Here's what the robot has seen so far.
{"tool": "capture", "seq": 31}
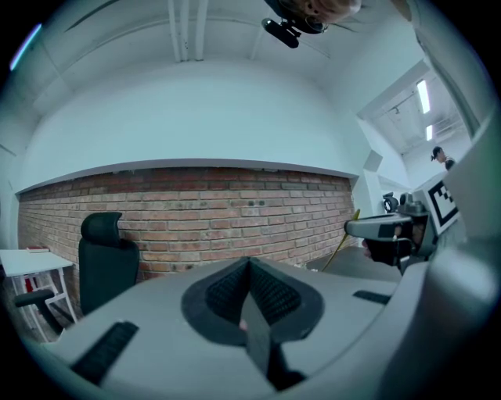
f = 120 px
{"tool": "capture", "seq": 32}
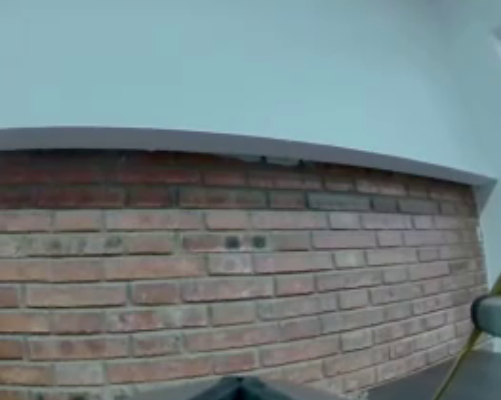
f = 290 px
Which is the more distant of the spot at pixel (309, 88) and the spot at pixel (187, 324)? spot at pixel (309, 88)
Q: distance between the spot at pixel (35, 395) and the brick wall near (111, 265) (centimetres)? 34.4
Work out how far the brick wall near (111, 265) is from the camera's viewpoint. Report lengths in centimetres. 59.7
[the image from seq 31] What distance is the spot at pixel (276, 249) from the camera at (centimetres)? 70.7
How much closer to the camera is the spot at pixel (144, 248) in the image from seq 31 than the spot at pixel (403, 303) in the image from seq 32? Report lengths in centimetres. 31.1
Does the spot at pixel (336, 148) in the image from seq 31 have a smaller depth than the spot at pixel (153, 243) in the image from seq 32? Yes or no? no
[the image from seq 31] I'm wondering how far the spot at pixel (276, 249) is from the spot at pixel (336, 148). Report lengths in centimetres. 101.8
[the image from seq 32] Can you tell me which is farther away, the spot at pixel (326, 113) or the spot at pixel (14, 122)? spot at pixel (326, 113)
